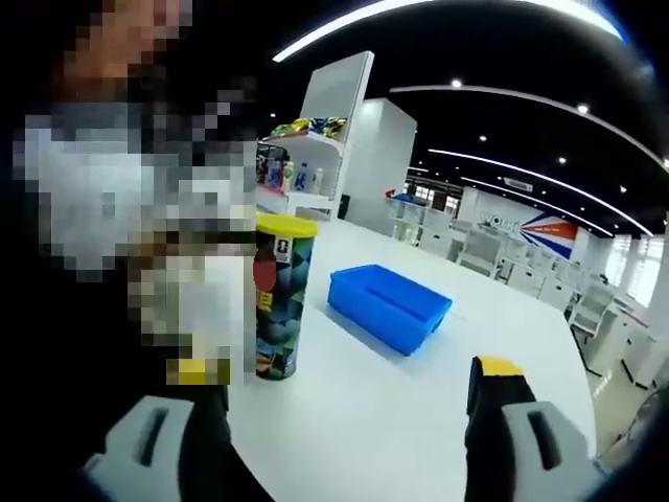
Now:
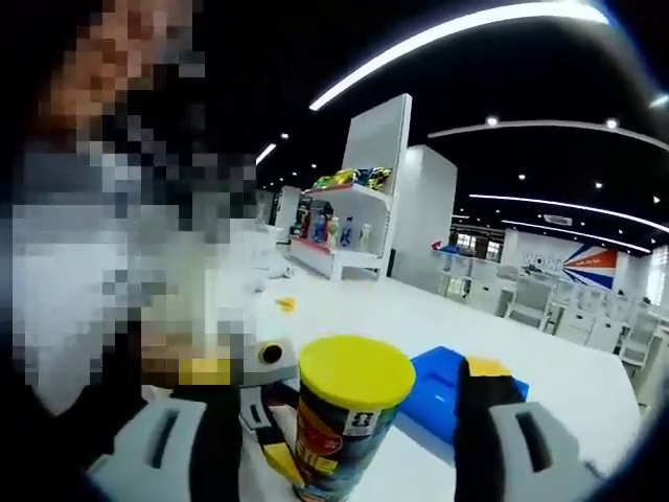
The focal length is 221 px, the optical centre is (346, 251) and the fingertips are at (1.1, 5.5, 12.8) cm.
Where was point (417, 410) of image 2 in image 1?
[351, 309]
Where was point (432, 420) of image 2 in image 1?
[363, 318]
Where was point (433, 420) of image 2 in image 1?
[364, 318]
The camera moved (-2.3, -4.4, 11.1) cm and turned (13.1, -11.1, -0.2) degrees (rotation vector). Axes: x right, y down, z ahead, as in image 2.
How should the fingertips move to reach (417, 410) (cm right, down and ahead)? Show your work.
In image 1: (351, 309)
Lens distortion: too large to triangulate
Depth ≈ 27.2 cm
Right of the camera ≈ 11.3 cm
Down from the camera ≈ 25.4 cm
Offset = (right, down, depth) - fingertips = (11.3, 25.4, 27.2) - (1.1, 5.5, 12.8) = (10.2, 19.9, 14.4) cm
Is that point where the fingertips would close? no
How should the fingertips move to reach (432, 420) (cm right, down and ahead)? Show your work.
In image 1: (363, 318)
Lens distortion: too large to triangulate
Depth ≈ 24.7 cm
Right of the camera ≈ 13.2 cm
Down from the camera ≈ 26.2 cm
Offset = (right, down, depth) - fingertips = (13.2, 26.2, 24.7) - (1.1, 5.5, 12.8) = (12.1, 20.7, 11.9) cm
Is that point where the fingertips would close? no
